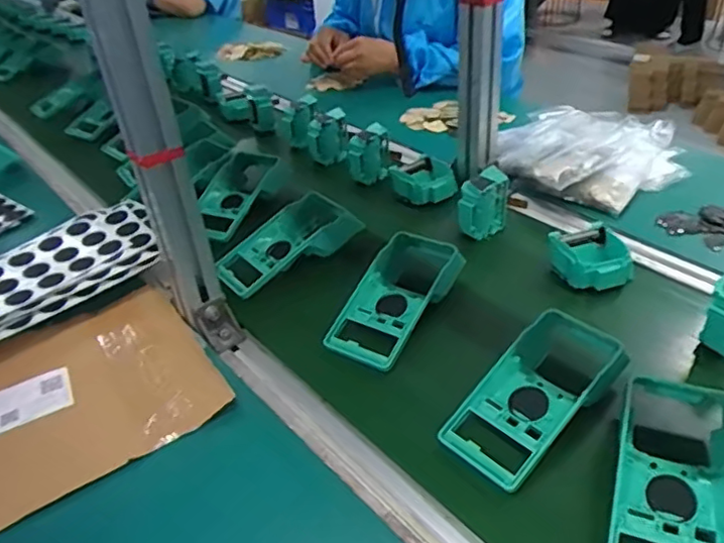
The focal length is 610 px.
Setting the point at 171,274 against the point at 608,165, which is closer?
the point at 171,274

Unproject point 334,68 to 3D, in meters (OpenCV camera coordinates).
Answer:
(-0.065, -0.475, 1.435)

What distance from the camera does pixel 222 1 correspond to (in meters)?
2.346

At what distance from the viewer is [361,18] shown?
4.810 ft

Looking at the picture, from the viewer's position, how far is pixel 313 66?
1.395 m

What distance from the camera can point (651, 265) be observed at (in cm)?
73.2

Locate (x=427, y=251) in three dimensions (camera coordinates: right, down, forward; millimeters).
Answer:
(78, -24, 737)

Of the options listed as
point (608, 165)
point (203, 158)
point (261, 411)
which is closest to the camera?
point (261, 411)

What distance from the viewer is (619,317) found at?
0.669m

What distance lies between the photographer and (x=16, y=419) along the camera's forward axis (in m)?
0.583

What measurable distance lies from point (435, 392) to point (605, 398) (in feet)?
0.784

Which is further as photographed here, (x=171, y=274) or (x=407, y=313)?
(x=171, y=274)

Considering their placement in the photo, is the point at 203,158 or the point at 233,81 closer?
the point at 203,158

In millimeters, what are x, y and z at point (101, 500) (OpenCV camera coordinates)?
(-225, 197, 529)

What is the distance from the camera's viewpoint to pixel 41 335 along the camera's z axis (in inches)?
26.29

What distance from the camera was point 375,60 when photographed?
1.513m

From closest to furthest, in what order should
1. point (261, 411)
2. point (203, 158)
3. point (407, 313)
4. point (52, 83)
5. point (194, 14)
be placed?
point (261, 411) < point (407, 313) < point (203, 158) < point (52, 83) < point (194, 14)

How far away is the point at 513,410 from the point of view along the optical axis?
1.791 ft

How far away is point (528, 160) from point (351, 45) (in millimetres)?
723

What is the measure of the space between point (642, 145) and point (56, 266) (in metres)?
0.804

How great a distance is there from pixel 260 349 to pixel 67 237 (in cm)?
30.7

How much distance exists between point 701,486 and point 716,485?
10 mm

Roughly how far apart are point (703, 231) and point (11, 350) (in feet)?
2.707
